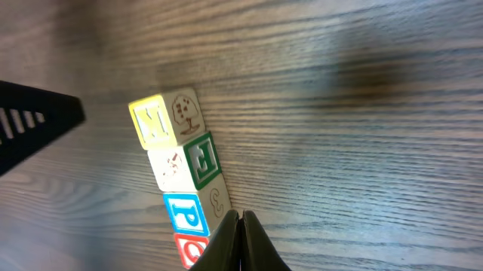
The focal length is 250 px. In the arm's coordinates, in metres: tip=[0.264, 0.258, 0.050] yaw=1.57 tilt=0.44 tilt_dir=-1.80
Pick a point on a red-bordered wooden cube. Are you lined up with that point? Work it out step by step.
Red-bordered wooden cube: at (192, 244)
Spot straight below the gripper: (282, 163)
Offset right in the picture ≈ -0.049 m
Offset up in the picture ≈ -0.058 m
Picture right, in the arm's axes = (cos(yaw), sin(yaw)) = (cos(1.57), sin(1.57)) = (0.001, 1.000)
Picture up, in the arm's axes = (-sin(yaw), cos(yaw)) = (-1.000, 0.001)
Move = offset right × picture right + offset up × picture up = -0.049 × (0.001, 1.000) + (-0.058) × (-1.000, 0.001) = (0.058, -0.049) m
Target = tip + move = (0.264, 0.258) + (0.058, -0.049) = (0.322, 0.209) m
Distance to move = √(0.058² + (-0.049)²) = 0.076 m
Lined up (within 0.02 m)? 0.076 ≥ 0.02, so no
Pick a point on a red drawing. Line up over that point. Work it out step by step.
Red drawing: at (185, 110)
Spot straight below the gripper: (282, 163)
Offset right in the picture ≈ -0.058 m
Offset up in the picture ≈ 0.029 m
Picture right, in the arm's axes = (cos(yaw), sin(yaw)) = (cos(1.57), sin(1.57)) = (0.001, 1.000)
Picture up, in the arm's axes = (-sin(yaw), cos(yaw)) = (-1.000, 0.001)
Move = offset right × picture right + offset up × picture up = -0.058 × (0.001, 1.000) + 0.029 × (-1.000, 0.001) = (-0.029, -0.058) m
Target = tip + move = (0.264, 0.258) + (-0.029, -0.058) = (0.235, 0.200) m
Distance to move = √((-0.029)² + (-0.058)²) = 0.065 m
Lined up already (within 0.02 m)? 0.065 ≥ 0.02, so no
